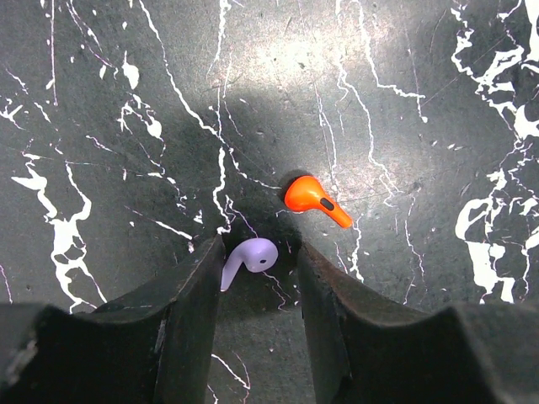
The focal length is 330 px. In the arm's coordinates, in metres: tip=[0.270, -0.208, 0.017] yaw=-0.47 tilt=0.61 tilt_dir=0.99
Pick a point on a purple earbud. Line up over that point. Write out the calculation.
Purple earbud: at (257, 252)
Where the gripper would land: (259, 246)
Error right in the image ≈ -0.001 m
Error up in the image ≈ 0.000 m
Image right, in the arm's axes = (cos(yaw), sin(yaw)) = (cos(-0.47), sin(-0.47)) = (0.892, -0.453)
Image up, in the arm's axes = (-sin(yaw), cos(yaw)) = (0.453, 0.892)
Move = error right × image right + error up × image up = -0.001 × (0.892, -0.453) + 0.000 × (0.453, 0.892) = (-0.001, 0.000) m
Goal = tip + move = (0.270, -0.208) + (-0.001, 0.000) = (0.269, -0.208) m
Distance to move = √((-0.001)² + 0.000²) = 0.001 m
Lined up before the move (within 0.02 m)? 0.001 < 0.02, so yes
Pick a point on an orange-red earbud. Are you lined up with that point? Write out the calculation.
Orange-red earbud: at (306, 195)
Where the gripper would land: (259, 246)
Error right in the image ≈ 0.019 m
Error up in the image ≈ 0.025 m
Image right, in the arm's axes = (cos(yaw), sin(yaw)) = (cos(-0.47), sin(-0.47)) = (0.892, -0.453)
Image up, in the arm's axes = (-sin(yaw), cos(yaw)) = (0.453, 0.892)
Move = error right × image right + error up × image up = 0.019 × (0.892, -0.453) + 0.025 × (0.453, 0.892) = (0.028, 0.014) m
Goal = tip + move = (0.270, -0.208) + (0.028, 0.014) = (0.298, -0.194) m
Distance to move = √(0.028² + 0.014²) = 0.031 m
Lined up (within 0.02 m)? 0.031 ≥ 0.02, so no
